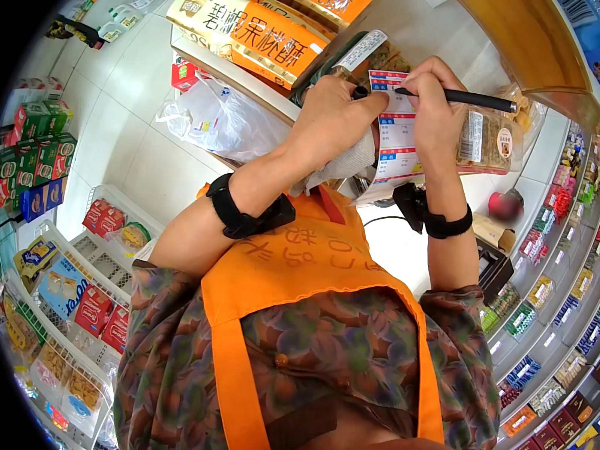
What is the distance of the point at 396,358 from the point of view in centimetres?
15.7

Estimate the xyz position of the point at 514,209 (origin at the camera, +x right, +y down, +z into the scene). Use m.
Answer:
(1.539, -0.130, 1.130)

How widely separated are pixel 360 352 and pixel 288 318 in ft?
0.21

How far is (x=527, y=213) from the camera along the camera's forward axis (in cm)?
109.9

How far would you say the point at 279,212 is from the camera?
0.26 m

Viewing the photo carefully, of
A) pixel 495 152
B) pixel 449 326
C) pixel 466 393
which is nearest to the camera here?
pixel 466 393

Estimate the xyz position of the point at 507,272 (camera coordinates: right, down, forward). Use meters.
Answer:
(1.396, 0.327, 1.068)

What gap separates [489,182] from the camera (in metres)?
1.34

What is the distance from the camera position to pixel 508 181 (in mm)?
1331

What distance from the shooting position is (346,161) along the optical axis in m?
0.21

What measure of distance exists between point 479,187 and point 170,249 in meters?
1.91

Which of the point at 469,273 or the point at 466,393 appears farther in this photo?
the point at 469,273

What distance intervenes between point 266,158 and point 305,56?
14.3 cm

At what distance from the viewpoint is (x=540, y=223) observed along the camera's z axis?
3.258 ft

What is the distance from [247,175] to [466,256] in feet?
0.86

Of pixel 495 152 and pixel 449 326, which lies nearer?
pixel 449 326

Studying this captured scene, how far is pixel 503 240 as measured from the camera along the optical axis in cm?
117.4

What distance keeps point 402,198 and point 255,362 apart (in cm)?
25.3

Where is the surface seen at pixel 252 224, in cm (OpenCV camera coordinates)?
(-4.8, 0.0, 22.9)

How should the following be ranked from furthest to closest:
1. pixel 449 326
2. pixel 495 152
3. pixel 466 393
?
pixel 495 152
pixel 449 326
pixel 466 393

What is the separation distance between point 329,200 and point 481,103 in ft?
0.94

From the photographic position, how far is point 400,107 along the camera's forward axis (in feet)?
0.69
